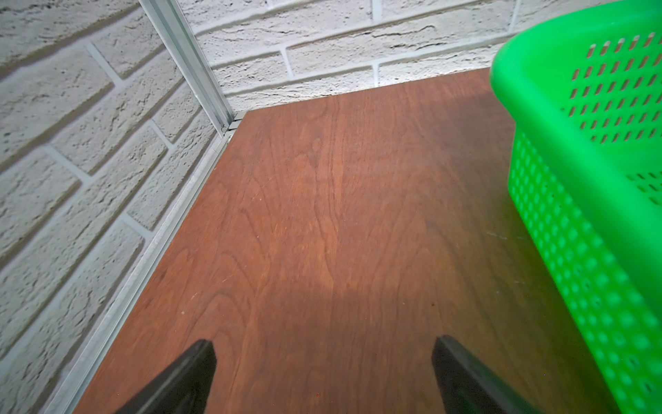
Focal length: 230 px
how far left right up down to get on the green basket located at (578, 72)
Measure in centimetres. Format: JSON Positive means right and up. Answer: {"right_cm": 15.9, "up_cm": 9.5}
